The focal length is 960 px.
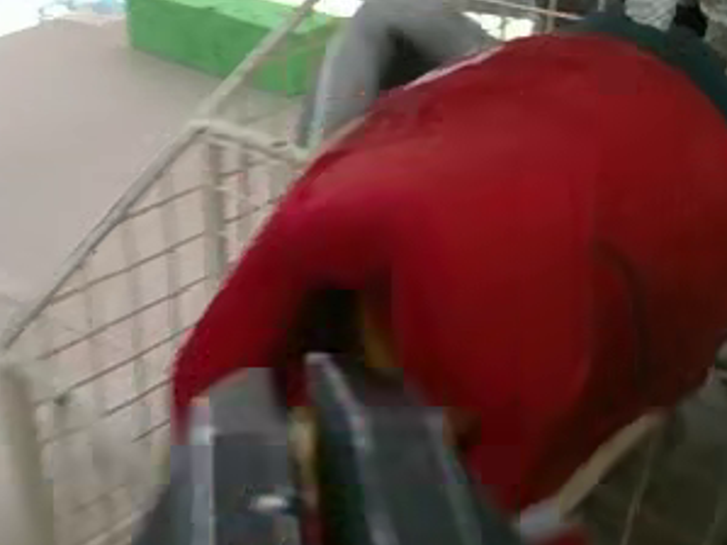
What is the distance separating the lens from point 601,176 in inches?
4.63

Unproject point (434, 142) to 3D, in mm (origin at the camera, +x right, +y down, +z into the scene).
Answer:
(8, -15, 115)

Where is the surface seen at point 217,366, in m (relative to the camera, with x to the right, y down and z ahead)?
(-0.019, 0.012, 0.123)

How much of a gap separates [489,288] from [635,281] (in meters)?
0.025

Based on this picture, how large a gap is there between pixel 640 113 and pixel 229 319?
0.191 feet

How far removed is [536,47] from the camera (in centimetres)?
13.5

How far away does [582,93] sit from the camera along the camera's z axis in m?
0.125

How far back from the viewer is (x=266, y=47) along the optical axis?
220 mm

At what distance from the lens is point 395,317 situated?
105 mm

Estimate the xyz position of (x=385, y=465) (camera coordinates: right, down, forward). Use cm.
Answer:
(0.1, 1.5, 7.5)

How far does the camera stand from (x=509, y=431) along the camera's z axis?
10.6cm

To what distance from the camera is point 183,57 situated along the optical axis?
68.7cm

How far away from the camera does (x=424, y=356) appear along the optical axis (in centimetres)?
10.3

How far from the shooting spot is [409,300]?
0.103 m
